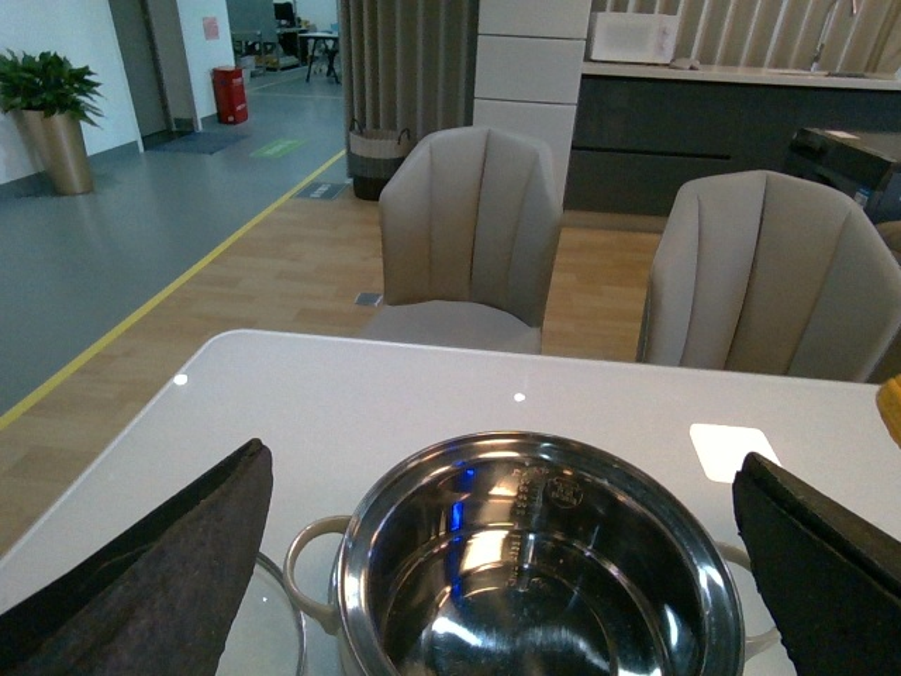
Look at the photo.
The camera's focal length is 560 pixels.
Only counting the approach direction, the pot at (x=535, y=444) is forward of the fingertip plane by 25.6 cm.
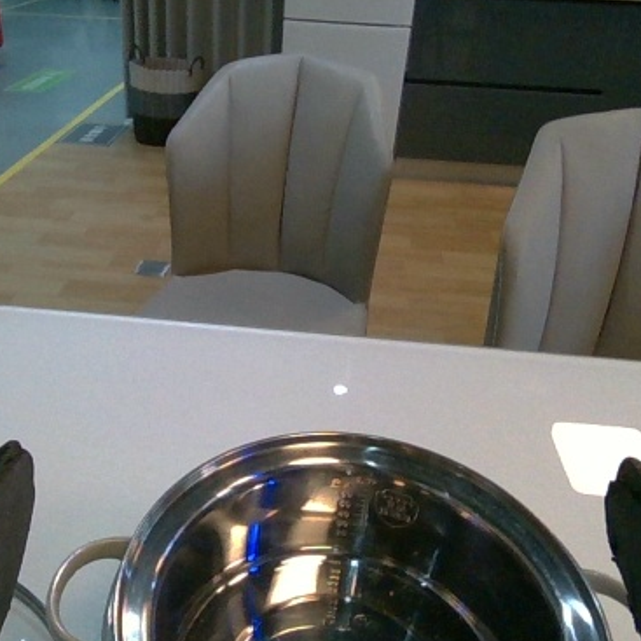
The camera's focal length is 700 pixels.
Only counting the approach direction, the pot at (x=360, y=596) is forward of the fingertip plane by 21.4 cm.
